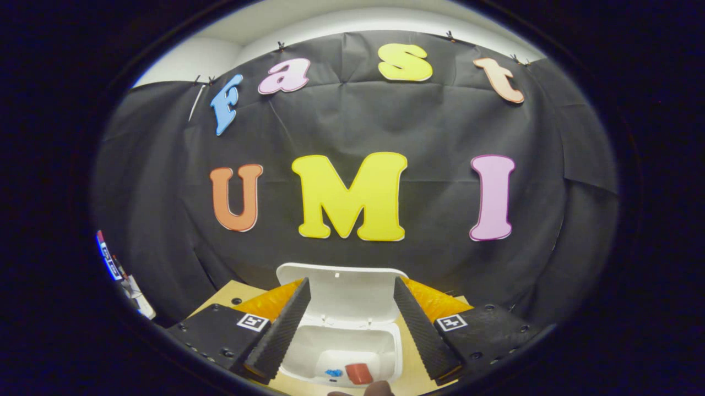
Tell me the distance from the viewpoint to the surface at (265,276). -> around 647 mm
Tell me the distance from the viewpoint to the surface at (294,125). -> around 498 mm
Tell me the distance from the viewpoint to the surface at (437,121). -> around 410 mm
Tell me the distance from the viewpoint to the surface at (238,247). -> around 638 mm
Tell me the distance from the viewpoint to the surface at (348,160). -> around 486 mm
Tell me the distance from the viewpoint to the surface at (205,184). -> around 602 mm
